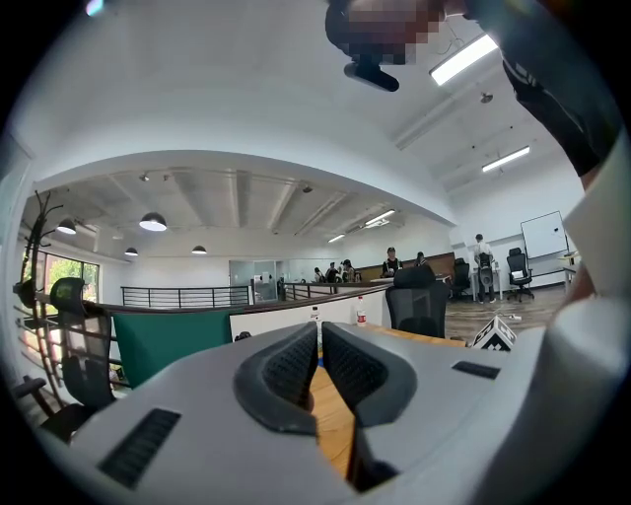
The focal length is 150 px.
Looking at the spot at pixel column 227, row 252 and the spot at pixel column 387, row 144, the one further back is the spot at pixel column 227, row 252.
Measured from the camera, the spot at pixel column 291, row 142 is 1.2 meters away.
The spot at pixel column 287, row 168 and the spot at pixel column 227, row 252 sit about 5.0 meters from each other.
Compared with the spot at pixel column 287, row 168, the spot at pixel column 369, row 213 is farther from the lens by 3.6 meters.
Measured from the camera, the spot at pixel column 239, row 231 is 5.3 meters away.
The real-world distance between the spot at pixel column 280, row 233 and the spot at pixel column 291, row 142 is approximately 4.8 meters.
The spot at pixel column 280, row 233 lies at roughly 5.8 meters from the camera.
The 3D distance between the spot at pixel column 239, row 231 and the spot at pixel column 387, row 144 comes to 5.4 meters.
